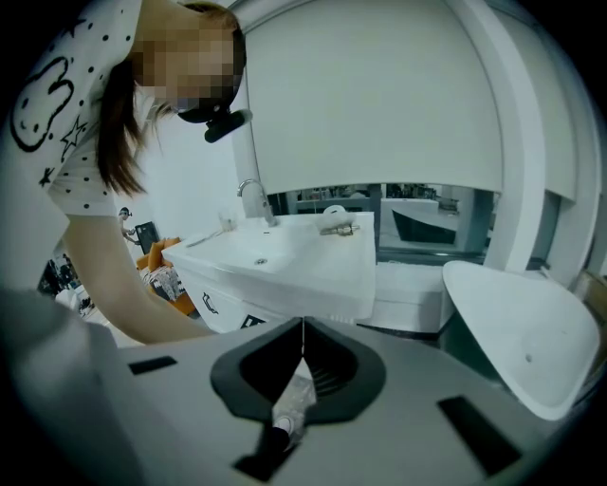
Is the curved chrome tap at x=267, y=211 at less than 13 in from the camera? Return a boolean.
Answer:
False
Is the spot at x=342, y=183 at less than 60 in from the camera? Return a boolean.
Answer:
True
Is the spot at x=192, y=183 at less than 95 in from the camera? Return a boolean.
Answer:
True
Is the spot at x=308, y=235 at less than 40 in from the camera? Return a boolean.
Answer:
True
Is the spot at x=274, y=153 at less than 10 in from the camera? Return a boolean.
Answer:
False
